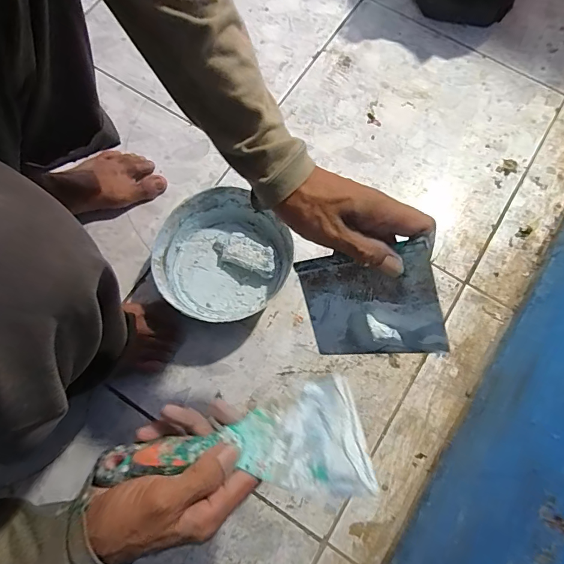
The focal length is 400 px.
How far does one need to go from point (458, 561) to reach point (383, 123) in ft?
1.98

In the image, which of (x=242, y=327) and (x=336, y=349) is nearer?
(x=336, y=349)

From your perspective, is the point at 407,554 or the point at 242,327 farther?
the point at 242,327

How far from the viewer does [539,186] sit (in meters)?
0.64

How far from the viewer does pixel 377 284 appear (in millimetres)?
326

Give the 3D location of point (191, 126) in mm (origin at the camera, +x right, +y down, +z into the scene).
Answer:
(-151, -257, 665)

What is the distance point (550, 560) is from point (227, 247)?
46.9cm

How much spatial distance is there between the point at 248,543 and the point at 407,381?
0.949ft

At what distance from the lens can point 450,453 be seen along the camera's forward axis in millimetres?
492

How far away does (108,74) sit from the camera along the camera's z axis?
0.70 meters

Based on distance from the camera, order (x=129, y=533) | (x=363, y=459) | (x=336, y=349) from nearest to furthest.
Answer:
(x=129, y=533), (x=363, y=459), (x=336, y=349)

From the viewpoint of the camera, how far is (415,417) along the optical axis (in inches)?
21.23

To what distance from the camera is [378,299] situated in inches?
12.92

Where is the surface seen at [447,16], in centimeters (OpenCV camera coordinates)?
(29.8, -47.8, 72.1)

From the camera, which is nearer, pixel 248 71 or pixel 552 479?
pixel 248 71

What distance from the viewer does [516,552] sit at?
31.3 centimetres

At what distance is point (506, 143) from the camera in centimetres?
66.6

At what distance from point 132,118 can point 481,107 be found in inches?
23.37

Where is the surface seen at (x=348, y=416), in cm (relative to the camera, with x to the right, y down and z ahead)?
(5.3, 10.7, 32.1)

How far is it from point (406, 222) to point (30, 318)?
23.7cm

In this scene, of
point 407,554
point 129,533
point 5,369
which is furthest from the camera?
point 407,554

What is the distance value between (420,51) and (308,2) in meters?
0.23

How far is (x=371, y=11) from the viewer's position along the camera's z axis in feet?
2.46
